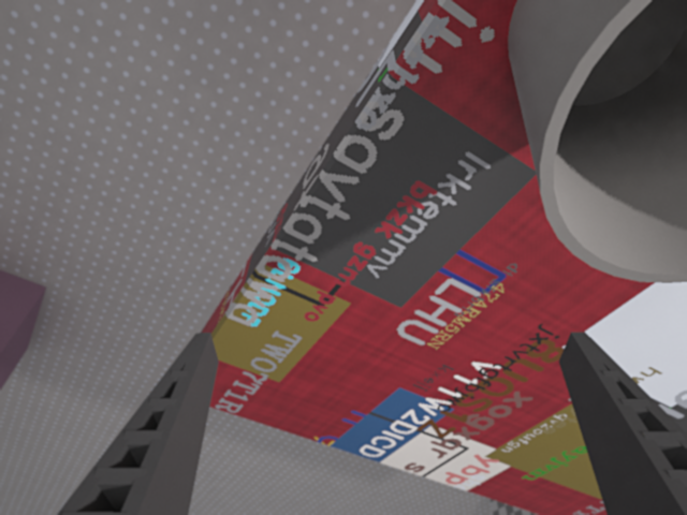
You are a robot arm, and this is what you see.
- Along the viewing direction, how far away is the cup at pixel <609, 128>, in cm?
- Approx. 16.7 cm.
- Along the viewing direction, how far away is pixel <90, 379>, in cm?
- Approx. 161.9 cm.
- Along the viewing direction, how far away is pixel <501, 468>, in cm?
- Approx. 36.4 cm.
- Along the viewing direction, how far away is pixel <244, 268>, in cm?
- Approx. 26.8 cm.
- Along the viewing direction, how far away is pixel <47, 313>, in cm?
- Approx. 141.3 cm.
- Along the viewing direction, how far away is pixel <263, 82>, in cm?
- Approx. 96.4 cm.
